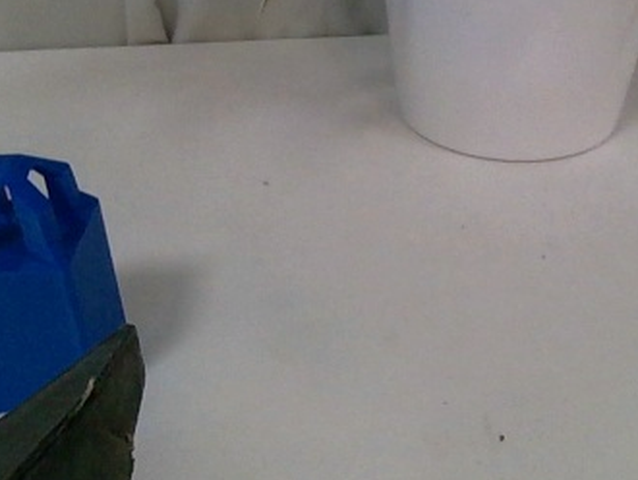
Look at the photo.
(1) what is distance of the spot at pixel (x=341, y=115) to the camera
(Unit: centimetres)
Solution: approx. 50.9 centimeters
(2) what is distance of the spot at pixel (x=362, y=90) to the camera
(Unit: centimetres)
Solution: approx. 53.9 centimeters
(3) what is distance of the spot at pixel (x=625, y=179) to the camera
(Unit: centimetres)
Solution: approx. 42.8 centimeters
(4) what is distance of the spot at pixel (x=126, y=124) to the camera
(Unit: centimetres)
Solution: approx. 51.0 centimeters
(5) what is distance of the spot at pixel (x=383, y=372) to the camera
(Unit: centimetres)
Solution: approx. 31.7 centimeters
